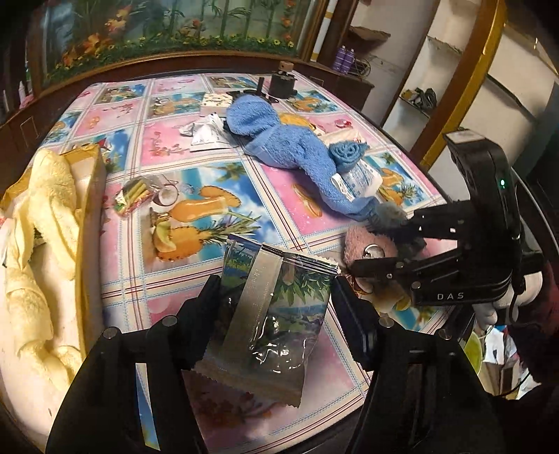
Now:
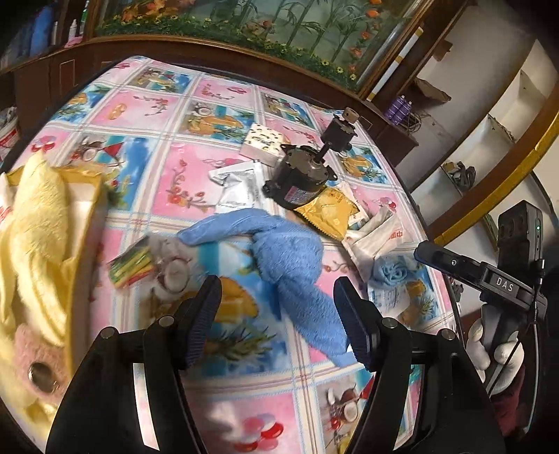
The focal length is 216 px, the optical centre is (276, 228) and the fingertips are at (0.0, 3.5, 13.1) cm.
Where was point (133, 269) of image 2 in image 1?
[133, 195]
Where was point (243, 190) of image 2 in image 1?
[208, 131]
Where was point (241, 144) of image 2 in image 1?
[199, 109]
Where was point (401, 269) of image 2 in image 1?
[352, 145]
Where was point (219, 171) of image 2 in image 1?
[186, 126]
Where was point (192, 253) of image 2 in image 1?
[177, 178]
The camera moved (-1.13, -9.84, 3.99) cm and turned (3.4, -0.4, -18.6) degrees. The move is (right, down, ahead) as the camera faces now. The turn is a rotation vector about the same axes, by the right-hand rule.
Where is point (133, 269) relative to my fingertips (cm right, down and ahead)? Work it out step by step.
Same point in image 1: (133, 195)
Lens distortion: too large to triangulate
Estimated depth ≈ 14.2 cm
Right of the camera ≈ -11.4 cm
Down from the camera ≈ 3.3 cm
From the fingertips = (right, down, depth) - fingertips = (-11.4, 3.3, 14.2) - (0.0, 3.5, 13.1) = (-11.4, -0.2, 1.1) cm
Between the fingers? no
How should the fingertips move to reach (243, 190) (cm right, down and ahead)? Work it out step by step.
Same point in image 1: (208, 131)
Lens distortion: too large to triangulate
Estimated depth ≈ 22.5 cm
Right of the camera ≈ -3.5 cm
Down from the camera ≈ -4.1 cm
From the fingertips = (right, down, depth) - fingertips = (-3.5, -4.1, 22.5) - (0.0, 3.5, 13.1) = (-3.5, -7.6, 9.4) cm
Between the fingers? no
